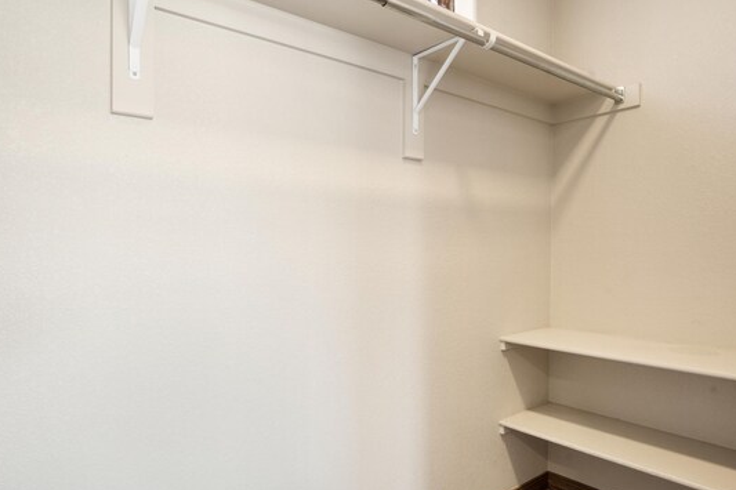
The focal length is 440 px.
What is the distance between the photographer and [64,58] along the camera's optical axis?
108cm

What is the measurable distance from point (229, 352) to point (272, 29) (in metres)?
1.04

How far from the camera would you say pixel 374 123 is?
1.69 m

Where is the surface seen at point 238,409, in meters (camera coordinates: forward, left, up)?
(1.35, 0.40, -0.51)

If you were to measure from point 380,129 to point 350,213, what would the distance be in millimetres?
365

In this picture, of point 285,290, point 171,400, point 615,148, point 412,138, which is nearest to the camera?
point 171,400

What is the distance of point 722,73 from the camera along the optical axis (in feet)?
6.11

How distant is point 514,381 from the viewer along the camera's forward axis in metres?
2.24

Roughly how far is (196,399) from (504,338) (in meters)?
1.46

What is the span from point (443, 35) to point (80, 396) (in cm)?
159

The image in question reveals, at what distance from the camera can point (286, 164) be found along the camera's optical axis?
1457mm

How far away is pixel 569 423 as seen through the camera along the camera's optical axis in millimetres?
2132

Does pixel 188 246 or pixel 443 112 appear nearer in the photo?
pixel 188 246

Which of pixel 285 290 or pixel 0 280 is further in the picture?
pixel 285 290

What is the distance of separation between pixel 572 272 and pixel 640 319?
0.38 m

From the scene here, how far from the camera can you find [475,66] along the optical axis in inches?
74.3

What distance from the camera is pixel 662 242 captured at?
2049 millimetres

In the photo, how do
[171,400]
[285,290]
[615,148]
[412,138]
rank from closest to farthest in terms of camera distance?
[171,400], [285,290], [412,138], [615,148]

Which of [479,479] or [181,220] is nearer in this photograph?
[181,220]

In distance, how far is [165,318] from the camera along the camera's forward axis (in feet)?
4.01

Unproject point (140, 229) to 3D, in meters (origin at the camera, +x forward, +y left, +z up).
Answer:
(1.19, 0.63, 0.04)

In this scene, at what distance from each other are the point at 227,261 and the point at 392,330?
73 cm

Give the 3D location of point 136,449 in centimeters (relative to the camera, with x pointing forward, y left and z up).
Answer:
(117, 63, -56)
